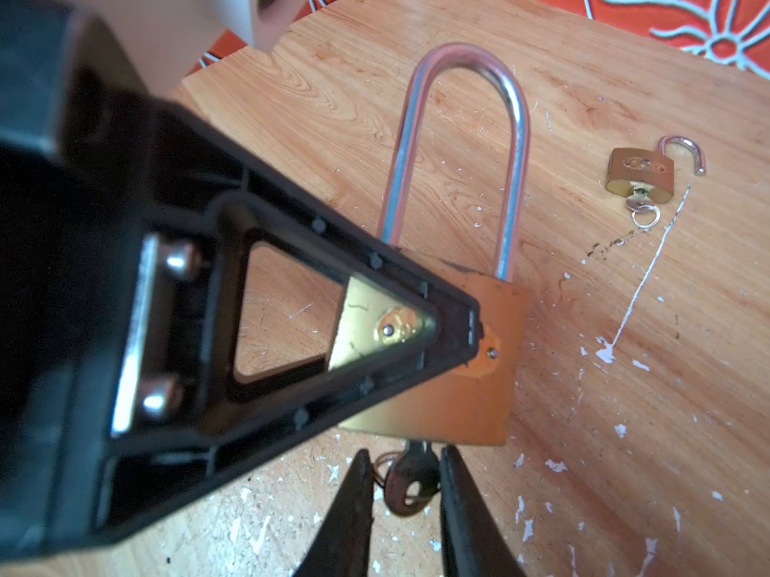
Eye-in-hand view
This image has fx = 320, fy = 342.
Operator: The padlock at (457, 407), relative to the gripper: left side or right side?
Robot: With the gripper as reference, the padlock at (457, 407) sits to the right.
